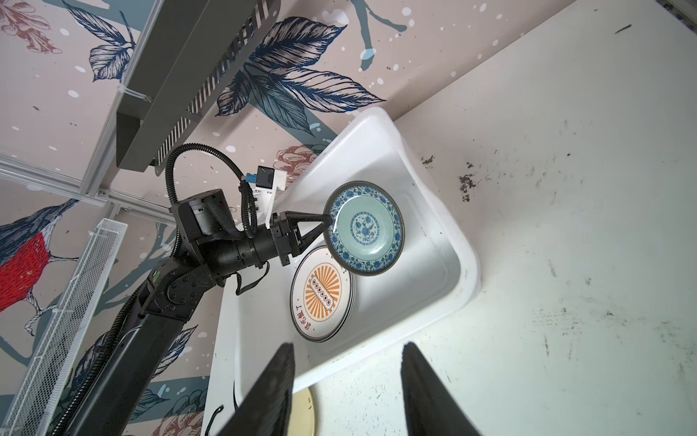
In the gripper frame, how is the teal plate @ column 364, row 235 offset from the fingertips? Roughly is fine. 3 cm to the right, then 13 cm down, then 29 cm forward.
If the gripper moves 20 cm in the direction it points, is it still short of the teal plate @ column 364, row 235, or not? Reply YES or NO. YES.
